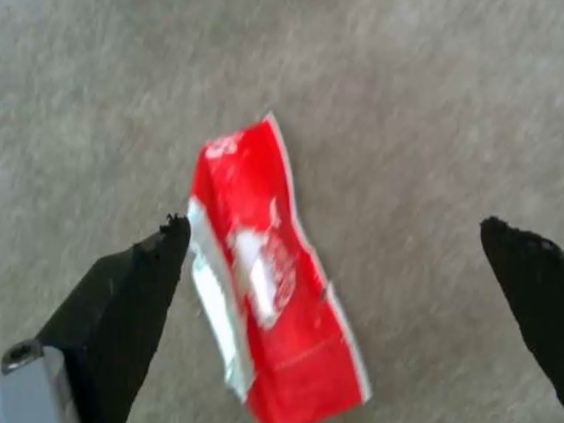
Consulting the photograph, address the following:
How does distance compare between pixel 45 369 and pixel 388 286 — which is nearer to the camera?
pixel 45 369

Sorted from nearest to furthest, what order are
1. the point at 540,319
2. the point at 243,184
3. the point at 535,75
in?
the point at 540,319
the point at 243,184
the point at 535,75

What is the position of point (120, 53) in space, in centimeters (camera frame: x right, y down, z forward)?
(-13.3, -9.9, 31.3)

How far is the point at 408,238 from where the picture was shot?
265 millimetres

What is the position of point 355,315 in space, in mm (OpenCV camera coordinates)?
(55, 58, 259)

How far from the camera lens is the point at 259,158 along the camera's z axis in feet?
0.83

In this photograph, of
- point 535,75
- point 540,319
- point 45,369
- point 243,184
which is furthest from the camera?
point 535,75

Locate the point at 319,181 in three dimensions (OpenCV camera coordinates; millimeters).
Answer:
(30, -17, 279)

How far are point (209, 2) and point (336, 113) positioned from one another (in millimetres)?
131

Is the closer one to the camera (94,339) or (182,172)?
(94,339)

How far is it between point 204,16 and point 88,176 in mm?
136

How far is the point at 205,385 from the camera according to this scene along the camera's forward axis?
0.855ft

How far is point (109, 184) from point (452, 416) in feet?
0.95

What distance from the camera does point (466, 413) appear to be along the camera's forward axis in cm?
24.1

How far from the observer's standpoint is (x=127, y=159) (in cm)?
29.6

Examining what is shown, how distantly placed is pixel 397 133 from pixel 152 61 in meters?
0.21

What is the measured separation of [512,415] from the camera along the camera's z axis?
0.24 m

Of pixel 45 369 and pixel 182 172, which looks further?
pixel 182 172

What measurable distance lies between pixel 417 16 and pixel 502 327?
198 mm

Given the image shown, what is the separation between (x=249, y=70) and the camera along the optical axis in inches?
11.80

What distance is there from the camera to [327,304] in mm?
240

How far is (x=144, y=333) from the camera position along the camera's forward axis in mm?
95

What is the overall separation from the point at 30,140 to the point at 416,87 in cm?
31.4
